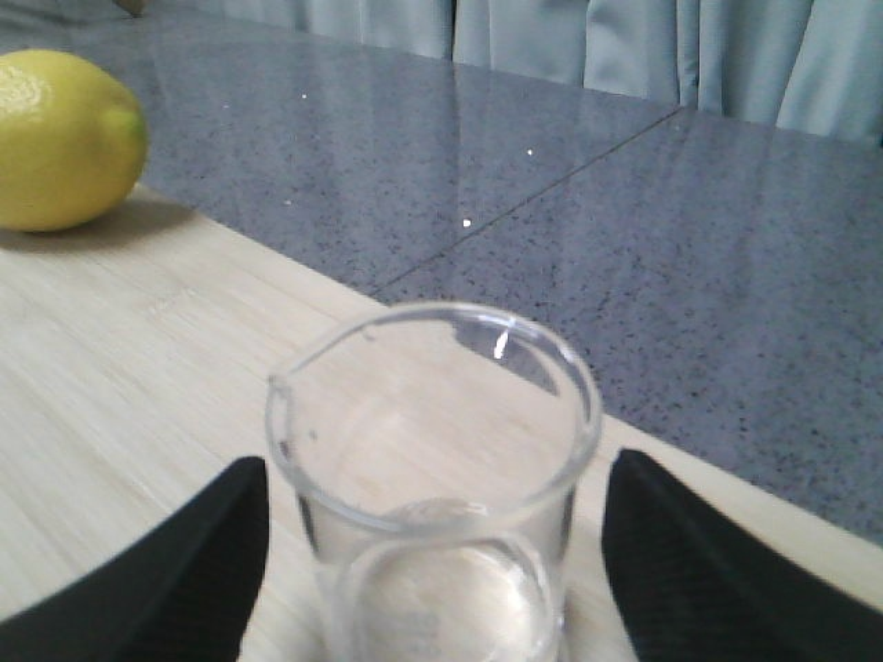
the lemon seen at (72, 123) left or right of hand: Left
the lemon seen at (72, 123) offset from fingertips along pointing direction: 14cm
